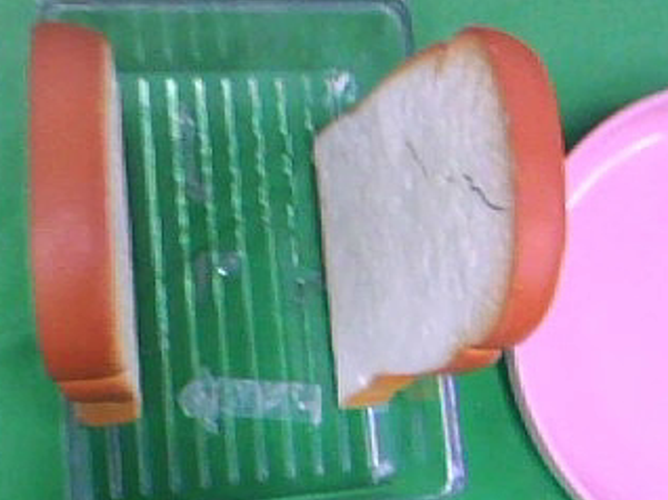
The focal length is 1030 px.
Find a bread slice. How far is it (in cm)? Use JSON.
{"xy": [442, 171], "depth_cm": 31.6}
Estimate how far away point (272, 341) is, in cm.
39.9
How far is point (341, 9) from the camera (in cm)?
38.4
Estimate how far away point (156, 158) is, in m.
0.40
